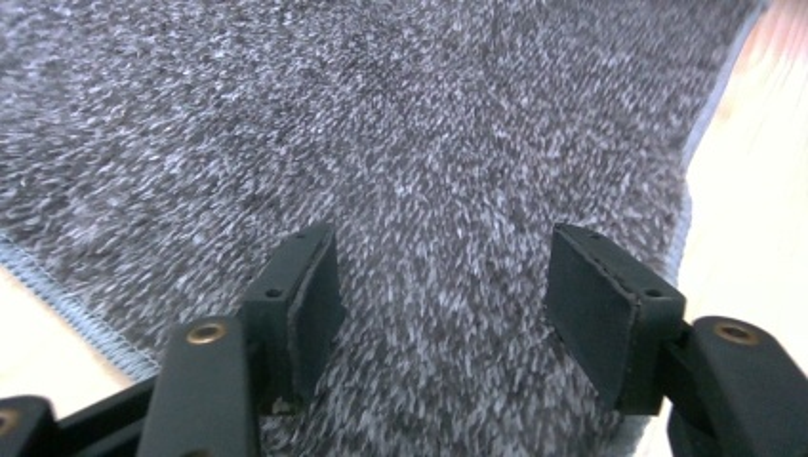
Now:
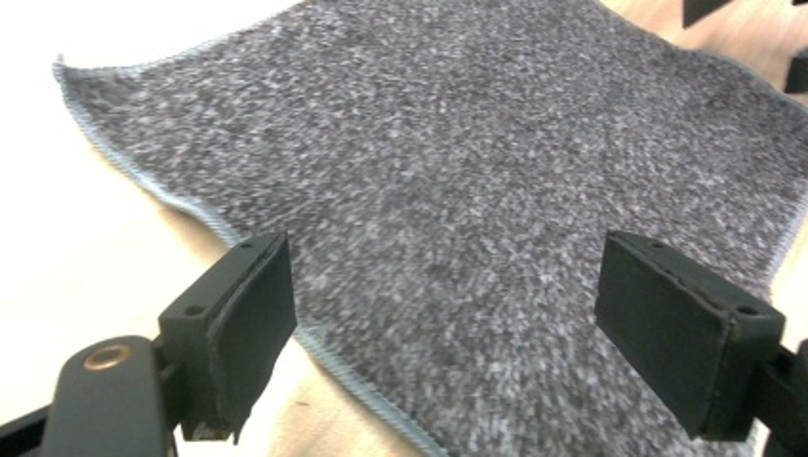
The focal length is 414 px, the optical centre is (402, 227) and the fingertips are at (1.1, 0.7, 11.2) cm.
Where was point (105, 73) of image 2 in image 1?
out of view
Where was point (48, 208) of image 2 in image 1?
out of view
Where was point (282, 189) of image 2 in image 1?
[53, 131]
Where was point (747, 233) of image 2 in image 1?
[659, 112]
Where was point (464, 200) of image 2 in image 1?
[301, 118]
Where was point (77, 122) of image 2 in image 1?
out of view
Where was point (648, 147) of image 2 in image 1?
[540, 35]
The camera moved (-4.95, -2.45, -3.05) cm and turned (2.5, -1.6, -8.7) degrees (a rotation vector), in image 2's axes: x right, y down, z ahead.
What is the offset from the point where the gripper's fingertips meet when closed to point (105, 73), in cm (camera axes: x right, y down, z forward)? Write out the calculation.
Match in image 1: out of view, so can't triangulate
Depth ≈ 17.1 cm
Right of the camera ≈ -12.4 cm
Down from the camera ≈ -6.5 cm
Offset = (right, down, depth) − fingertips = (-12.4, -6.5, 17.1) − (1.1, 0.7, 11.2) = (-13.5, -7.2, 5.9) cm
Between the fingers? no
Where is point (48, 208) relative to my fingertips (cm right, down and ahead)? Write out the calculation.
Match in image 1: out of view, so can't triangulate
Depth ≈ 14.4 cm
Right of the camera ≈ -12.5 cm
Down from the camera ≈ -0.7 cm
Offset = (right, down, depth) − fingertips = (-12.5, -0.7, 14.4) − (1.1, 0.7, 11.2) = (-13.6, -1.4, 3.2) cm
Between the fingers? no
